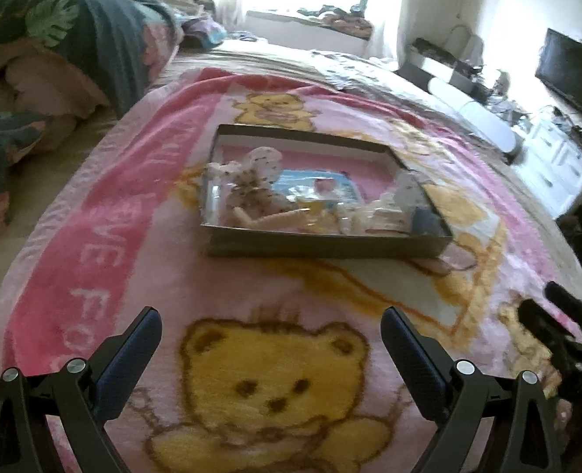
Measured from the camera, is the surface at (409, 115) farther than the pink bear blanket at pixel (270, 395)?
Yes.

For this photo, is the dotted bow at pixel (257, 172) or the surface at (223, 229) closer to the camera?
The surface at (223, 229).

Estimate the camera's range to the surface at (77, 228). Report lengths in millimeters.
234 mm.

I need to know: is the surface at (257, 13) nearer the camera than the surface at (311, 192) is?
No.

I want to know how far the surface at (112, 305) is from the camera. Report lengths in millimeters.
190 mm.

What's the camera's distance to the surface at (350, 364) in millimeters?
201 mm.

Give an estimate of the distance between the pink bear blanket at pixel (270, 395) and the surface at (223, 229). Report lengths in millimeters.
144 mm.

